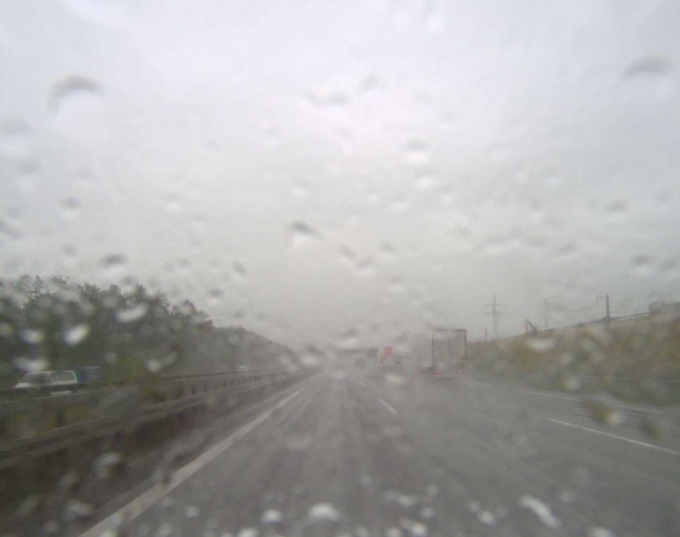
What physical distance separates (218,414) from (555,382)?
21102 mm

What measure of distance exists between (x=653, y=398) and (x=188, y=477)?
19195mm

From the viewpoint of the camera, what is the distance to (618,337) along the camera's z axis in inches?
1362

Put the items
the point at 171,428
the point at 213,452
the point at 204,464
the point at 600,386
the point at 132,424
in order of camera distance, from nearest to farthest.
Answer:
1. the point at 204,464
2. the point at 213,452
3. the point at 132,424
4. the point at 171,428
5. the point at 600,386

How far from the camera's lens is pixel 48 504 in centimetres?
541

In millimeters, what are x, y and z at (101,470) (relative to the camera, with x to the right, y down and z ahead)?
(-3615, 3013, 7100)

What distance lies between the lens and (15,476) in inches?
220

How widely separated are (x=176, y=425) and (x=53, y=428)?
4145 mm

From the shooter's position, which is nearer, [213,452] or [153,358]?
[213,452]

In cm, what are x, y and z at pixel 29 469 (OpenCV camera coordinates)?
(-441, 281, 665)

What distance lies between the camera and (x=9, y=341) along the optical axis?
42975mm

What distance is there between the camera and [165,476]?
20.8 ft

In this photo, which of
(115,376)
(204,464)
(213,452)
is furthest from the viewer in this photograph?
(115,376)

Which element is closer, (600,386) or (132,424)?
(132,424)

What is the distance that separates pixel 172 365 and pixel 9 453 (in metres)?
6.52

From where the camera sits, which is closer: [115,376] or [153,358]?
[115,376]

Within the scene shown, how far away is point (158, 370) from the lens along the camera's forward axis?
11.2 metres

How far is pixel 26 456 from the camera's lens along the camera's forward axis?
566 centimetres

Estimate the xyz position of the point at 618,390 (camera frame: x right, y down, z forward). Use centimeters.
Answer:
(1223, 542, 2164)

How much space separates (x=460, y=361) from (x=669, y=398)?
1886cm

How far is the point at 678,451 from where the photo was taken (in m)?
7.74

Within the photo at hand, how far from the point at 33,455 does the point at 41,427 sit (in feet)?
5.70

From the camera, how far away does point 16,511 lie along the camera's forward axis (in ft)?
16.7
